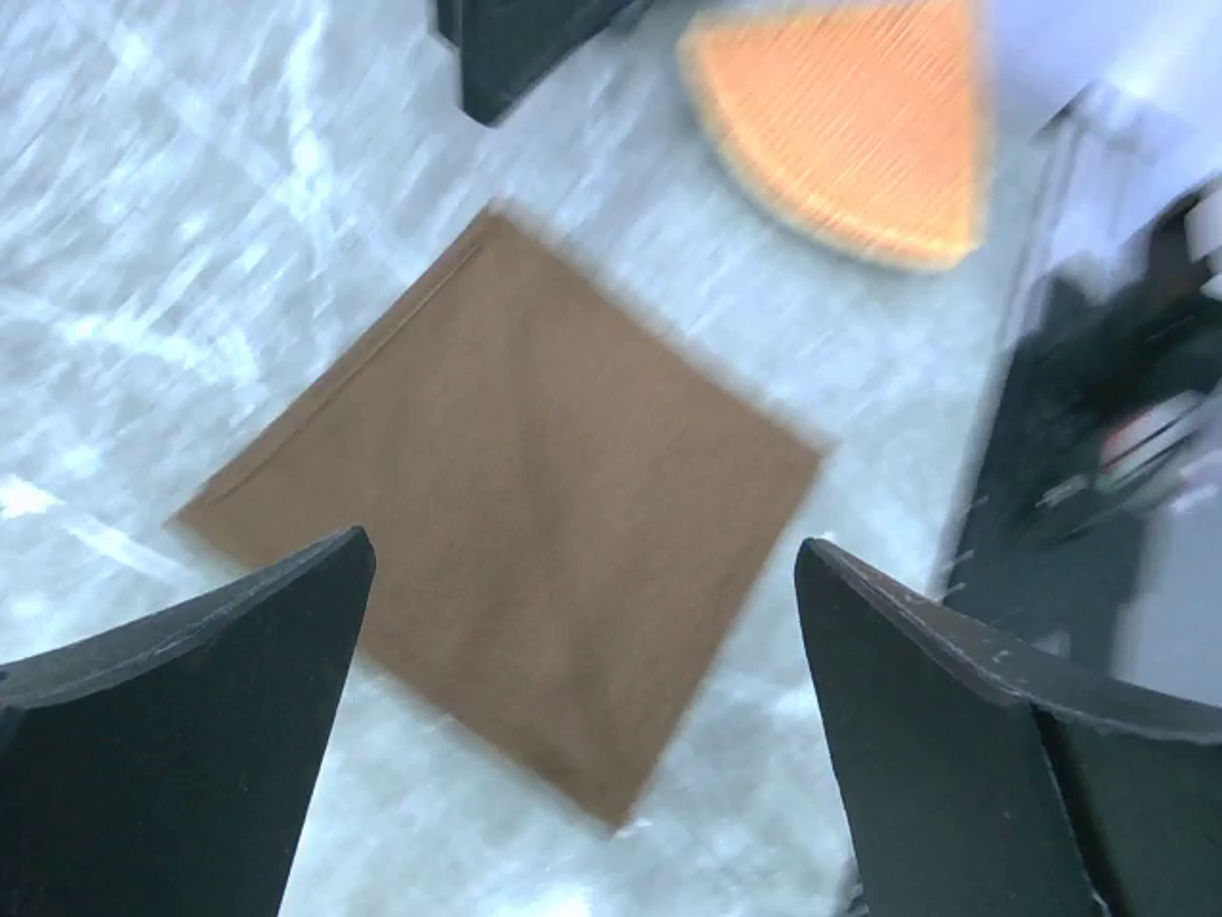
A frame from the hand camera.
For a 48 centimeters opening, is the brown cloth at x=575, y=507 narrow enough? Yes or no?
yes

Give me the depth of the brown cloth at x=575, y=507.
roughly 0.387 meters

